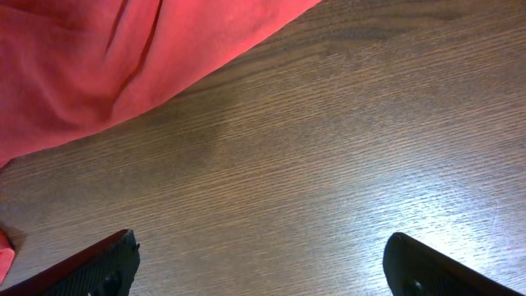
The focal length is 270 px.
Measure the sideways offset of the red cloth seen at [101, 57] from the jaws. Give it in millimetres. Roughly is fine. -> 123 to the left
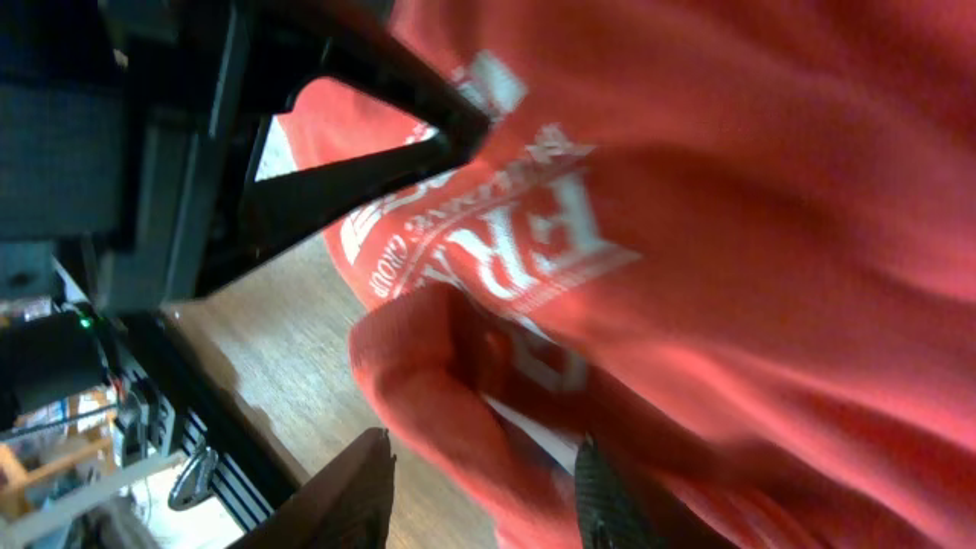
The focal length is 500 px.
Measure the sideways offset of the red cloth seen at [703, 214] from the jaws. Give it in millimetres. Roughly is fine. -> 59 to the right
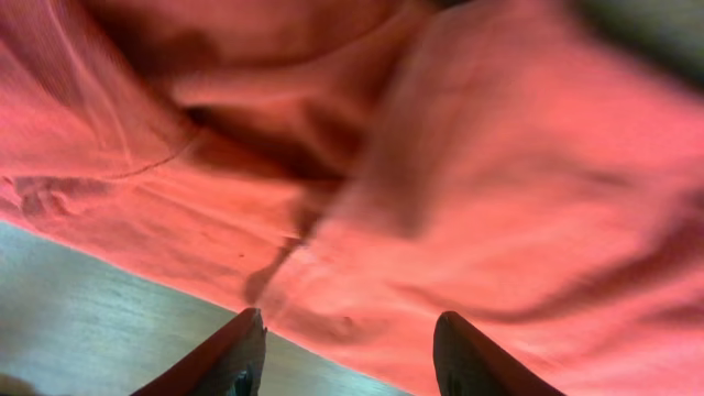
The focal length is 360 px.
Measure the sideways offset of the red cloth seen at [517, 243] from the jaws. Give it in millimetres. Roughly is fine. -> 68 to the right
